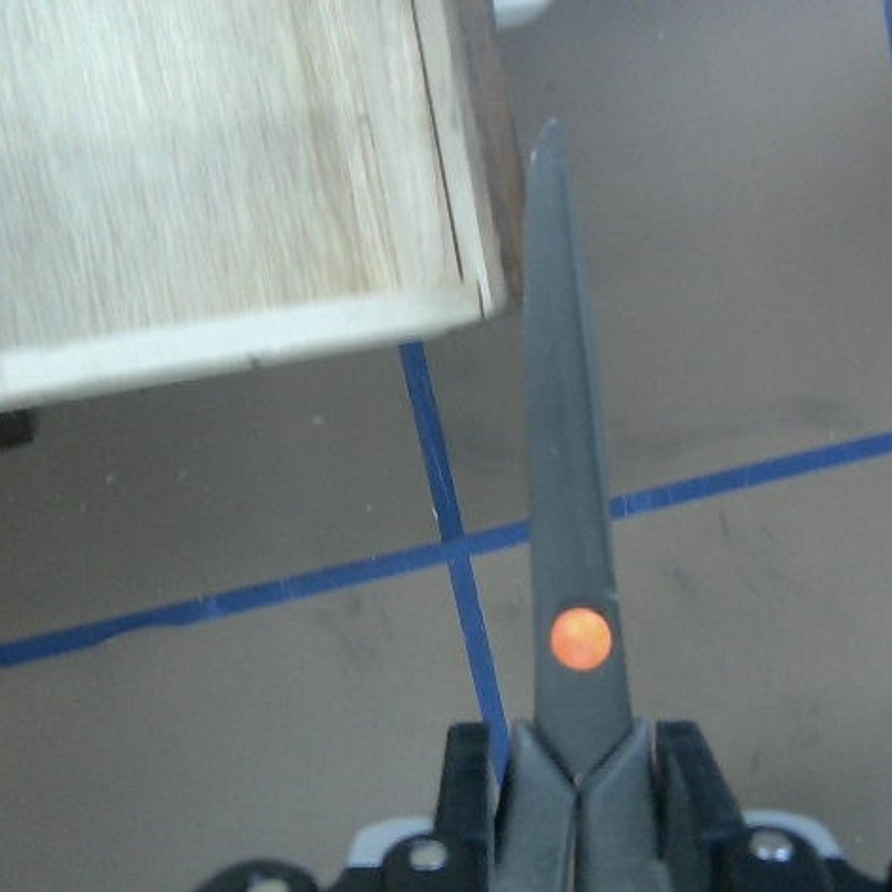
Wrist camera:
The estimated length of the blade is 11.0 cm.
The camera sees the blade at a depth of 14.9 cm.
The physical width of the blade comes out to 1.3 cm.
